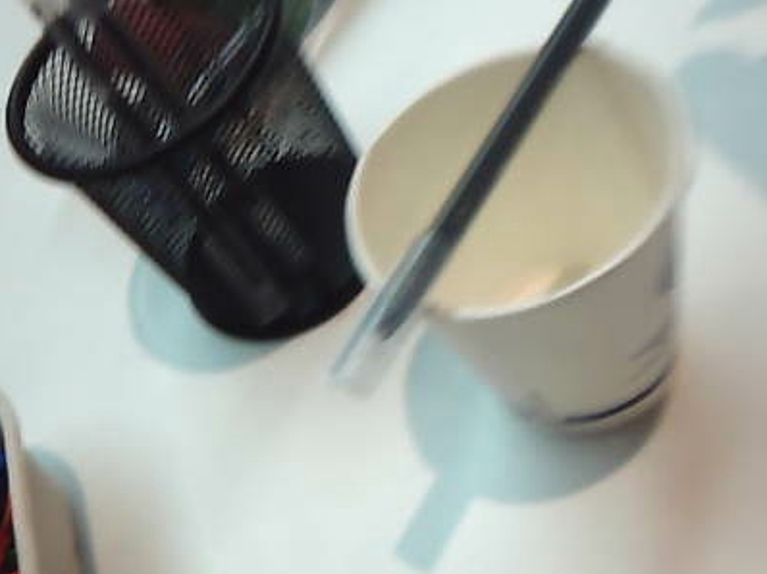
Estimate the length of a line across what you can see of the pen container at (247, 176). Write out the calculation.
Real size ~ 7.3 cm
Edges: (133, 240), (297, 53)
Size in the image = sqrt((297 - 133)**2 + (240 - 53)**2) = 249 px
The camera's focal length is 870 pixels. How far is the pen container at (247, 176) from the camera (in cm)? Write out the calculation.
Distance from the camera = focal length * real size / size in the image = 870 * 7.3 / 249 = 25.5 cm
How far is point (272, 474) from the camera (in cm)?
27.7
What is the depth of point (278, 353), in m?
0.299
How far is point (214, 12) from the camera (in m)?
0.278
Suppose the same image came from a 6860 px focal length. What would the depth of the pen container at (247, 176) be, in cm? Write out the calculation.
Distance from the camera = focal length * real size / size in the image = 6860 * 7.3 / 249 = 201.1 cm
